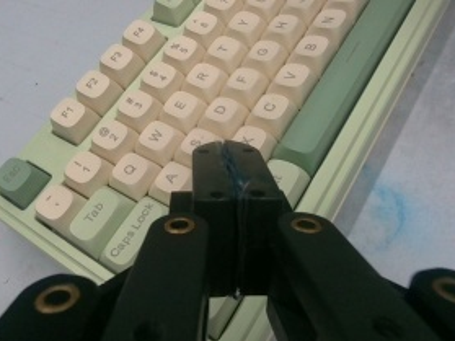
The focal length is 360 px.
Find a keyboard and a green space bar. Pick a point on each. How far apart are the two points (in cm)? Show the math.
Keyboard: at (276, 75), depth ≈ 15.6 cm
Green space bar: at (312, 131), depth ≈ 14.0 cm
Offset in the image plane ≈ 3.0 cm
Depth offset = 15.6 - 14.0 = 1.6 cm
Total distance = √(offset in the image plane² + depth offset²) = √(3.0² + 1.6²) = 3.4 cm
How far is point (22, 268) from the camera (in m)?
0.177
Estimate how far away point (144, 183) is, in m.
0.147
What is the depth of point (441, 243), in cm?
13.5
